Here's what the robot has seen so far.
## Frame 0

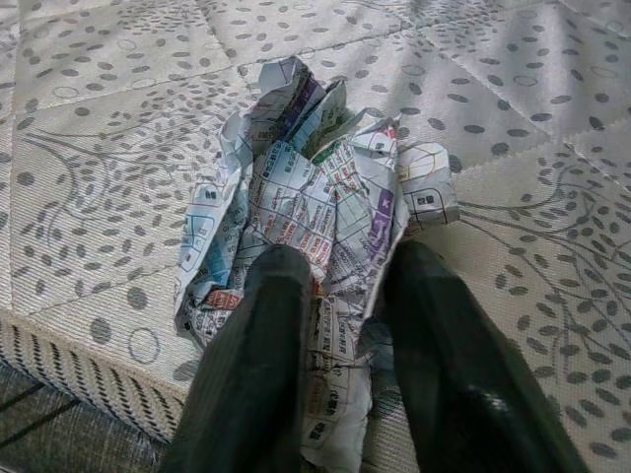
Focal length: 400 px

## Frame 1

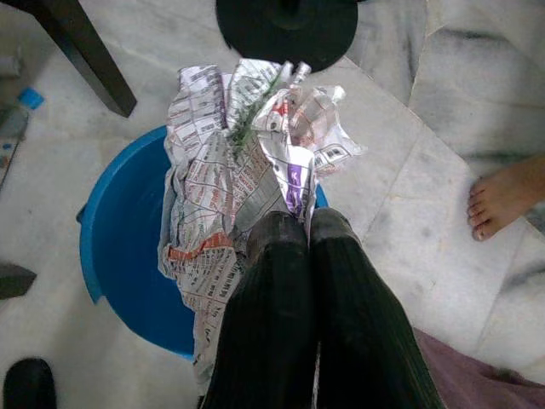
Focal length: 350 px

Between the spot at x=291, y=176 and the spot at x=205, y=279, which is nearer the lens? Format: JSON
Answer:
{"result": "spot at x=291, y=176"}
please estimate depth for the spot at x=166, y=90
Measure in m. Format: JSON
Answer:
{"result_m": 0.626}
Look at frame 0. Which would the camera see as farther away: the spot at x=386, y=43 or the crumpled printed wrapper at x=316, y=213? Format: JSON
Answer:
{"result": "spot at x=386, y=43"}
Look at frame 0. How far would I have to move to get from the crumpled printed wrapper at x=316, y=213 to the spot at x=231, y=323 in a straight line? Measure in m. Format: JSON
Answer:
{"result_m": 0.049}
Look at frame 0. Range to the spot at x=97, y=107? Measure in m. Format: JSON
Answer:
{"result_m": 0.162}
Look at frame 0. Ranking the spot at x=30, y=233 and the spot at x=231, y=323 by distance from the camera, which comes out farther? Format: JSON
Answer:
{"result": "spot at x=30, y=233"}
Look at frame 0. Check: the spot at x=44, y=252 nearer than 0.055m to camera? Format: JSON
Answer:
{"result": false}
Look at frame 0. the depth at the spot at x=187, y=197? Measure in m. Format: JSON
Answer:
{"result_m": 0.130}
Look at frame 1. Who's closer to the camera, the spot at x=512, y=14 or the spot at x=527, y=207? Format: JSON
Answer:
{"result": "spot at x=527, y=207"}
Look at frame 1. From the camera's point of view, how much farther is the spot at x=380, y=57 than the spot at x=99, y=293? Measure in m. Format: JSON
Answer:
{"result_m": 0.348}
